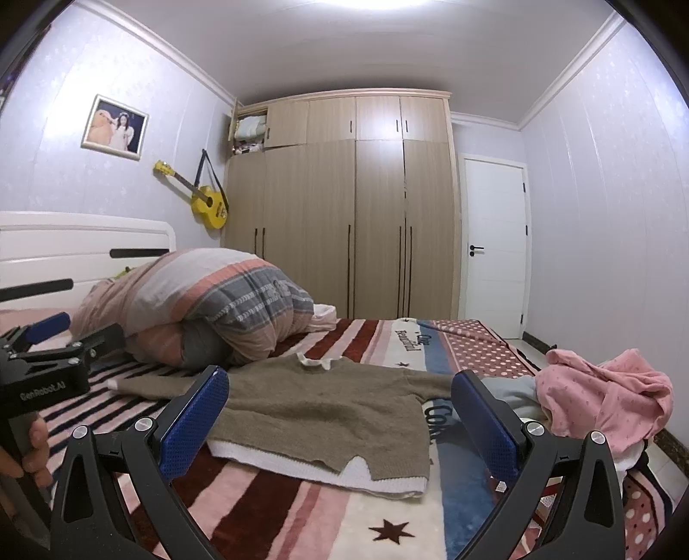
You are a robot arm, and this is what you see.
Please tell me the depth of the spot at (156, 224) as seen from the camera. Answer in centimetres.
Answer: 138.9 cm.
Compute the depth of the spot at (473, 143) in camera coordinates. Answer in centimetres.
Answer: 223.2 cm.
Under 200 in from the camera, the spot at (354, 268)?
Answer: Yep.
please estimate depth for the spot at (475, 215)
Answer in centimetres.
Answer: 232.8 cm.
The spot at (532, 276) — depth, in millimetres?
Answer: 2249 mm.
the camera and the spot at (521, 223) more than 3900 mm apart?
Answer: Nope.
